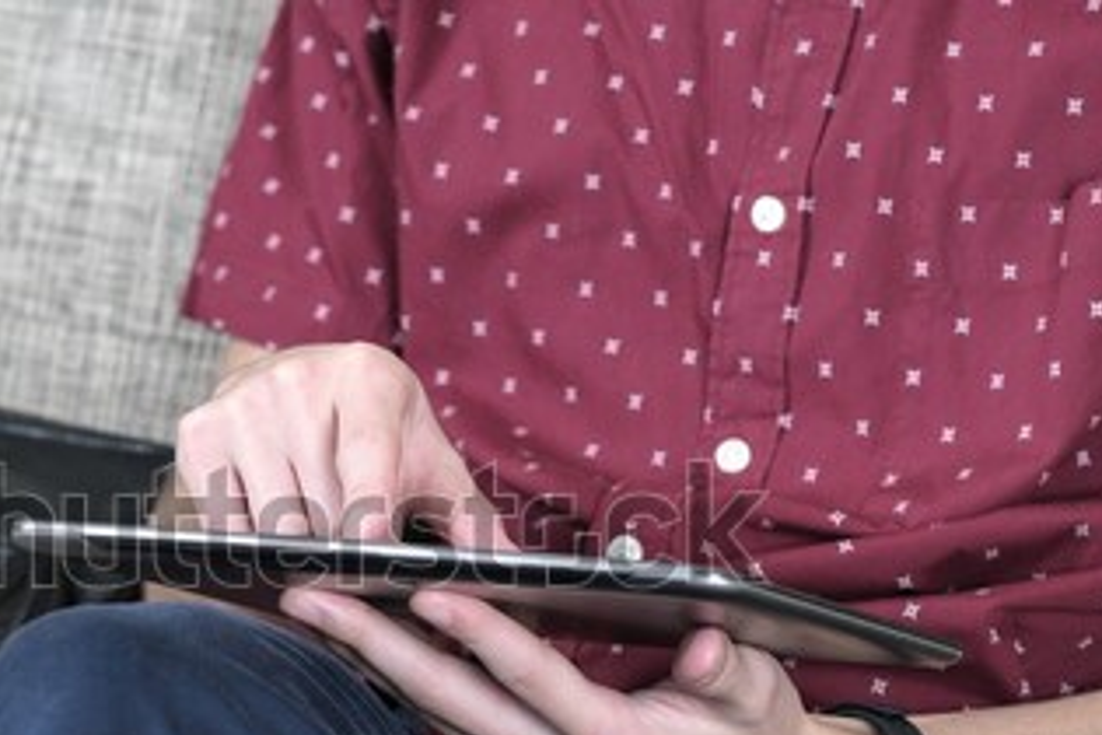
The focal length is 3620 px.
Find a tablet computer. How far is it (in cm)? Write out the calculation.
Pixel: (495, 579)
Opposite edges: (12, 537), (956, 649)
Size in the image = sqrt((956 - 12)**2 + (649 - 537)**2) = 951 px
Physical size ~ 24.1 cm
Distance from the camera = focal length * physical size / size in the image = 3620 * 24.1 / 951 = 91.7 cm
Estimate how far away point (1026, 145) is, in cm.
107.3
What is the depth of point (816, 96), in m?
1.086
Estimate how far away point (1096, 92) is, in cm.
107.1
